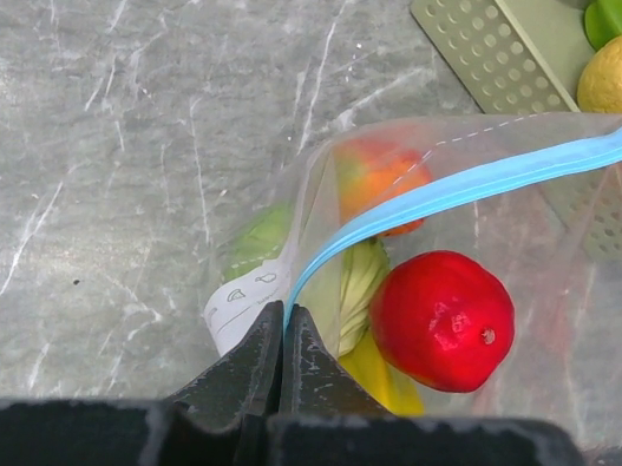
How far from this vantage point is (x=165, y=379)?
320mm

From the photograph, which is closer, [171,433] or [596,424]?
[171,433]

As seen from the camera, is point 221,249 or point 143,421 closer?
point 143,421

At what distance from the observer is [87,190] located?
320 mm

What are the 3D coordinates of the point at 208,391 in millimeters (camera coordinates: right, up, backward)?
(-17, -26, -83)

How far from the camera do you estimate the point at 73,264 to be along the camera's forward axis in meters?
0.312

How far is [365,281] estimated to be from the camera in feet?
0.896

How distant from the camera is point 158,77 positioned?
343 millimetres

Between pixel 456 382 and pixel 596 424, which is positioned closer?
pixel 456 382

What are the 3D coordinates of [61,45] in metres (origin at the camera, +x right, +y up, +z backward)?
(-0.158, 0.119, -0.326)

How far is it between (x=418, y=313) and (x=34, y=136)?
0.828 feet

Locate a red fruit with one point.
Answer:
[443, 319]

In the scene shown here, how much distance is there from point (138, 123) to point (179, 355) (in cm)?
15.4

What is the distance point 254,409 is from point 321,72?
340 millimetres

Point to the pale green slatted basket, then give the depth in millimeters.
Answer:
(497,52), 367 millimeters

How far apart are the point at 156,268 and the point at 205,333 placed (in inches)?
2.08

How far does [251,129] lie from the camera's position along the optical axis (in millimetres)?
359

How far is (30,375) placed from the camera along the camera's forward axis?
297mm

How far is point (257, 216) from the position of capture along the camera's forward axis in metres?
0.352
